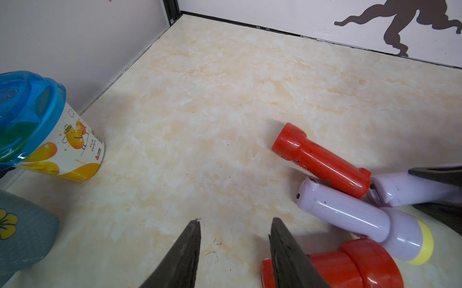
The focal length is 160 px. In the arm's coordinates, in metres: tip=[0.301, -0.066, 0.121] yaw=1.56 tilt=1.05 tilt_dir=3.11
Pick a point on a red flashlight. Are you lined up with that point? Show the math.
Red flashlight: pixel (349, 178)
Where the gripper would land if it went straight down: (230, 240)
Offset right in the picture ~ 0.143 m
Offset up in the picture ~ 0.060 m
Picture right, in the arm's axes = (cos(yaw), sin(yaw)) = (cos(1.56), sin(1.56)) = (0.011, 1.000)
Picture up, in the arm's axes = (-sin(yaw), cos(yaw)) = (-1.000, 0.011)
Move = offset right * picture right + offset up * picture up = 0.143 * (0.011, 1.000) + 0.060 * (-1.000, 0.011) = (-0.058, 0.144) m
Target = tip + move = (0.301, -0.066) + (-0.058, 0.144) = (0.243, 0.078) m
Distance to move = sqrt((-0.058)**2 + 0.144**2) = 0.155 m
Lined up (within 0.02 m)? 0.155 >= 0.02, so no
